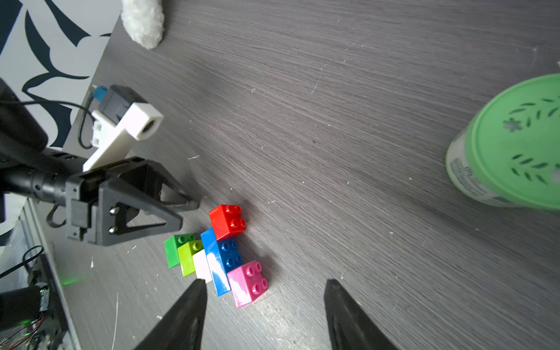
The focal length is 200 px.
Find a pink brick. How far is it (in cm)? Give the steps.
Position in the image: (248, 283)
Endpoints: (231, 289), (263, 277)
Size in the image = √((263 − 231)² + (289 − 277)²) = 34 px
True size ≈ 3.3 cm
Distance from the camera = focal length × true size / size in the image = 200 × 3.3 / 34 = 19.4 cm
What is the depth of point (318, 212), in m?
0.202
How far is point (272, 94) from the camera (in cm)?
25.0
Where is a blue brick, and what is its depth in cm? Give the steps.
Position in the image: (222, 254)
Endpoints: (208, 264), (239, 255)
Size in the image = √((239 − 208)² + (264 − 255)²) = 32 px
True size ≈ 3.4 cm
Distance from the camera = focal length × true size / size in the image = 200 × 3.4 / 32 = 21.2 cm
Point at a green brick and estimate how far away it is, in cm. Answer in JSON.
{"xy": [189, 248], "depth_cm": 22.0}
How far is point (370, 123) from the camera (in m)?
0.194
